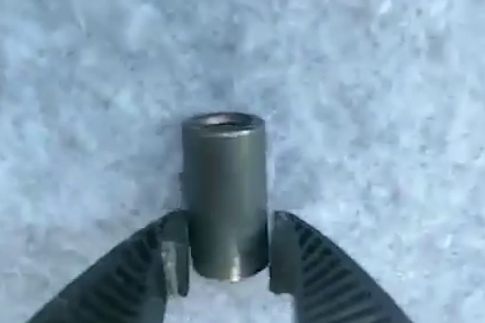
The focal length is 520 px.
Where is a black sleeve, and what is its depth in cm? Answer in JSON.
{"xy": [223, 193], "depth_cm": 10.8}
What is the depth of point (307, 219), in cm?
13.4
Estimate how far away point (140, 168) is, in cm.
12.7
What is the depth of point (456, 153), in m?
0.132
